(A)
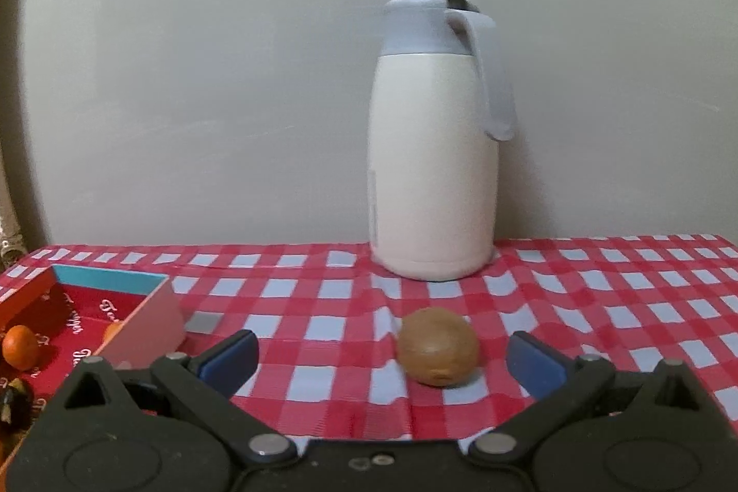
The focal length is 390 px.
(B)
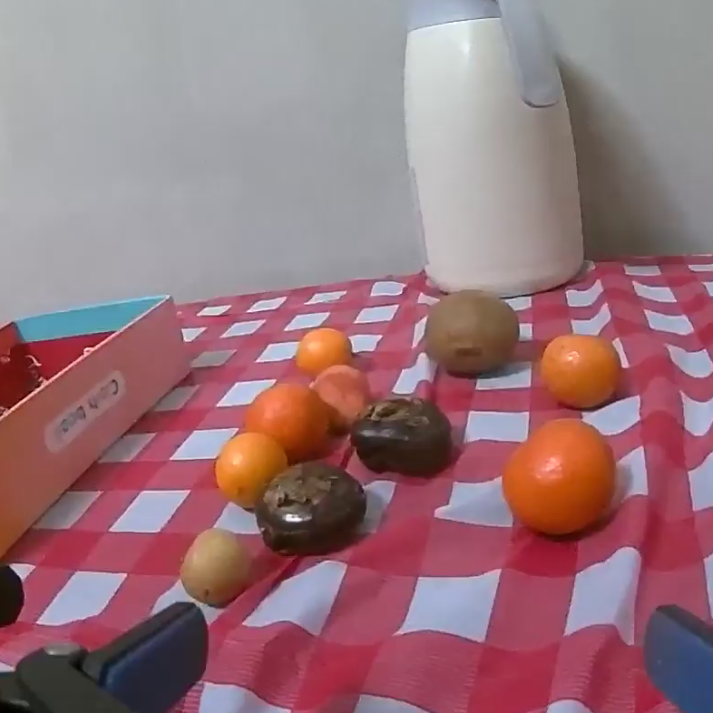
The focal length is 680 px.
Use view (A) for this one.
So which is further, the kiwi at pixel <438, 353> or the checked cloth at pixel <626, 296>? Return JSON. {"result": "checked cloth"}
